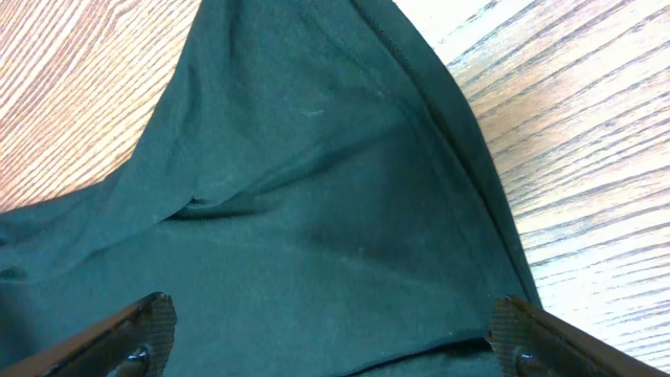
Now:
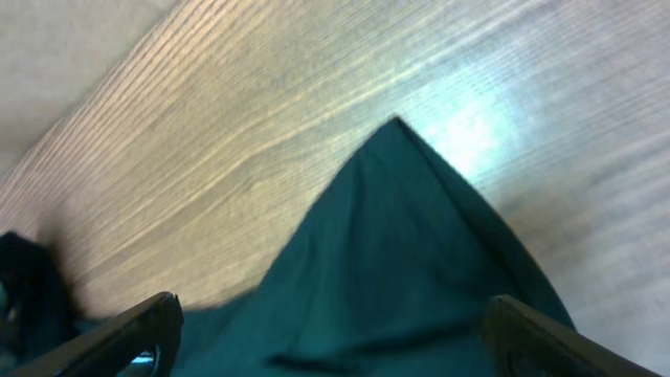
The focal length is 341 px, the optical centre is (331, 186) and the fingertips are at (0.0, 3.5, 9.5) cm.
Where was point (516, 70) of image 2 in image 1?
out of view
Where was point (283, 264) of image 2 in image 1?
[164, 105]
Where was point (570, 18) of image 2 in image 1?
out of view
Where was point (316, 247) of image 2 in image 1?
[197, 80]
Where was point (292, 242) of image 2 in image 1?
[172, 79]
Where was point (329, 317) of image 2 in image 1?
[224, 154]
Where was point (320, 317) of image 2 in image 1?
[215, 156]
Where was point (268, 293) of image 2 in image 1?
[155, 142]
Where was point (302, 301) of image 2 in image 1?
[191, 142]
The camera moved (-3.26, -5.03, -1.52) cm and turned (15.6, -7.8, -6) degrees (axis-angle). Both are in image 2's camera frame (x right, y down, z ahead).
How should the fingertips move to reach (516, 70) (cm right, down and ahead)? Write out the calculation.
In image 1: out of view, so can't triangulate
Depth by eye ~ 18.0 cm
Right of the camera ~ 9.9 cm
Down from the camera ~ -6.2 cm
From the fingertips = (right, down, depth) - fingertips = (9.9, -6.2, 18.0) - (0.0, 3.5, 9.5) = (9.9, -9.7, 8.5) cm
Would closing now pinch that exact spot? no
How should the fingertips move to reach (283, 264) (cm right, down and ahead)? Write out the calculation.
In image 1: (164, 105)
Lens distortion: small
Without the rotation = (164, 105) rotated by (-15.6, 7.8, 6) degrees = (226, 188)
Parallax in y = 188 - 264 = -76 px
Pixels from centre = 188 - 186 = 2 px
Depth = (focal length * move down - pixels from centre * move ahead) / parallax = (341 * (-5.03) - 2 * (-1.52)) / (-76) = (-1715.23 - (-3.04)) / (-76) = -1712.19 / (-76) = 22.5 cm
Right of the camera = (x - centre x) * depth / focal length = (283 - 331) * 22.5 / 341 = -3.2 cm
Down from the camera = (y - centre y) * depth / focal length = (264 - 186) * 22.5 / 341 = 5.1 cm
From the fingertips = (right, down, depth) - fingertips = (-3.2, 5.1, 22.5) - (0.0, 3.5, 9.5) = (-3.2, 1.6, 13.0) cm
Would closing now pinch that exact spot? no
